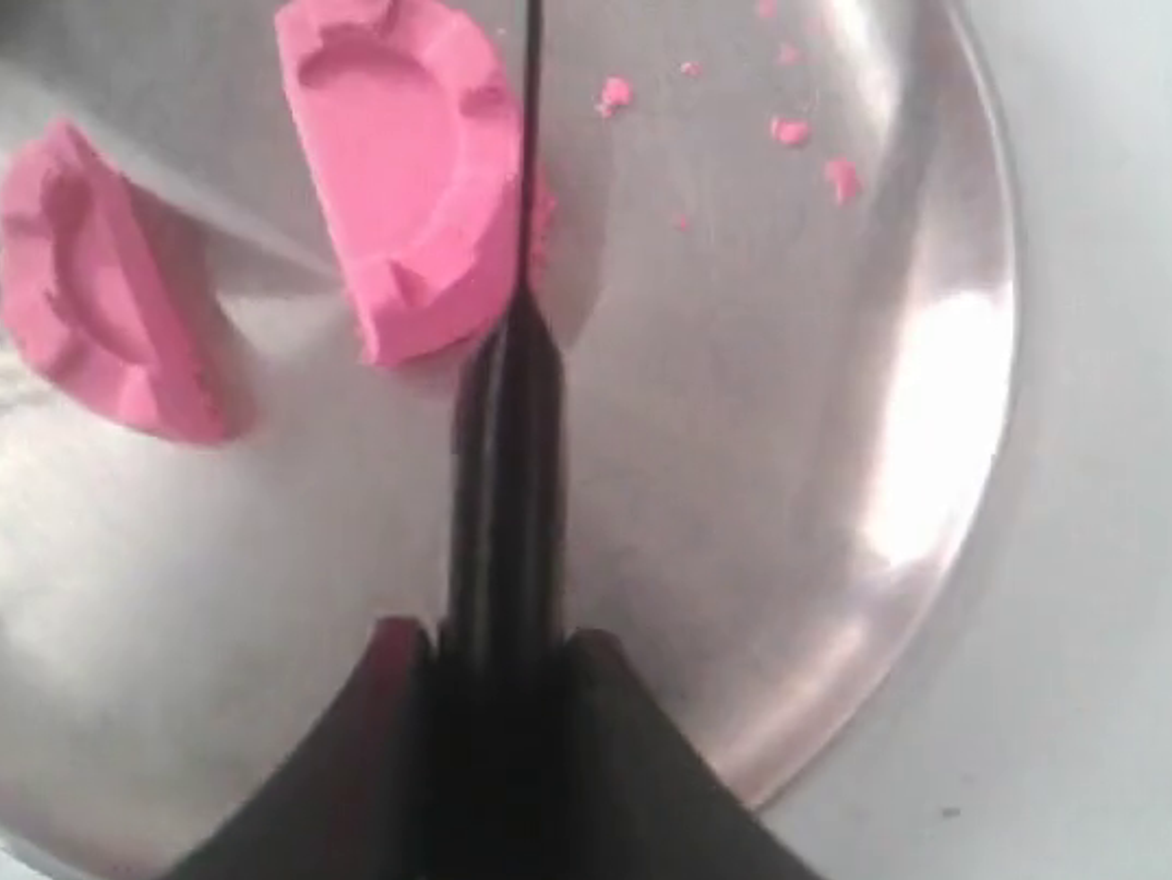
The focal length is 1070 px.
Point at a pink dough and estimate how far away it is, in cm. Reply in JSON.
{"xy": [101, 322], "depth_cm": 23.2}
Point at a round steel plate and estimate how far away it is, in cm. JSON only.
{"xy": [92, 621], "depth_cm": 23.6}
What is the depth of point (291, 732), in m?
0.230
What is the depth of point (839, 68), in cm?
23.5
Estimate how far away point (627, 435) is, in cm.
23.1
